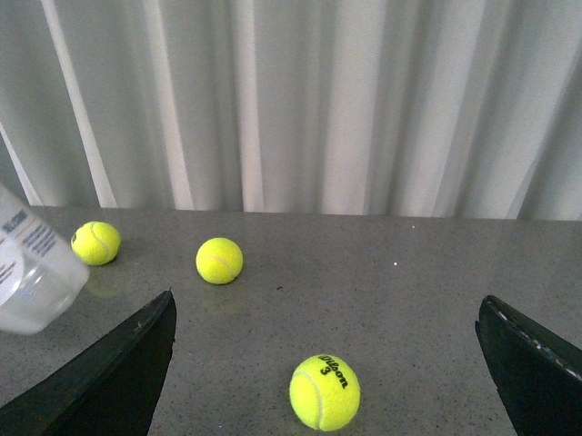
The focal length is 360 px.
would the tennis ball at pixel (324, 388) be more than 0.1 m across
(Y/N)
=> N
